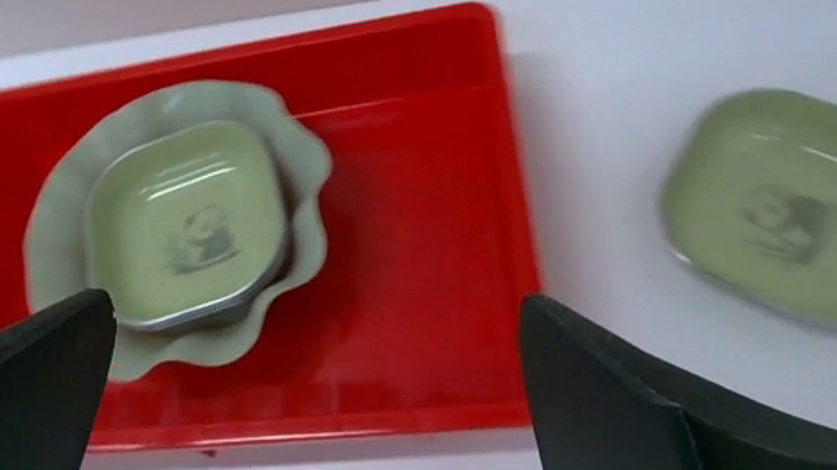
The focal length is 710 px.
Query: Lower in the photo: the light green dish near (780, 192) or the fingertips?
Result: the fingertips
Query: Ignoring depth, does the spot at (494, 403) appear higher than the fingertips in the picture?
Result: no
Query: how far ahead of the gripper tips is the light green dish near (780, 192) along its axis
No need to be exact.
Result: roughly 9 inches
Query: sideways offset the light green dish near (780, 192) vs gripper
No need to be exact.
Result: right: 12 inches
